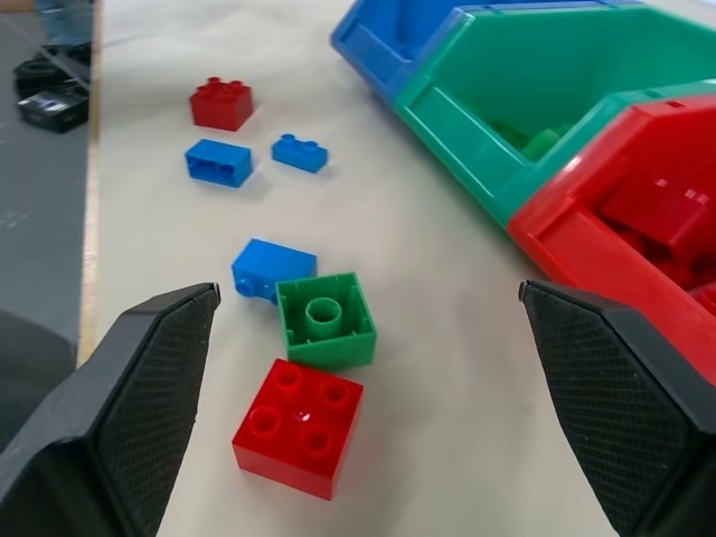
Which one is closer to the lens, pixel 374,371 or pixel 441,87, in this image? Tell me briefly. That would be pixel 374,371.
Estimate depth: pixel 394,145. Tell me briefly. The depth is 28.9 centimetres.
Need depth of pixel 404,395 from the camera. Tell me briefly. Depth: 16.1 centimetres.
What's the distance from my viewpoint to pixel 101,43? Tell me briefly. That's 39.6 centimetres.
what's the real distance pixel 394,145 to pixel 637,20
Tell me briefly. The distance is about 17.7 centimetres.
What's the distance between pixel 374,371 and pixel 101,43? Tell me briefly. Best guess: 40.8 centimetres.
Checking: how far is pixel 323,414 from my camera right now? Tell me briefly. Roughly 13.6 centimetres from the viewpoint.
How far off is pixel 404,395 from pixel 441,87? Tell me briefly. Somewhere around 18.0 centimetres.
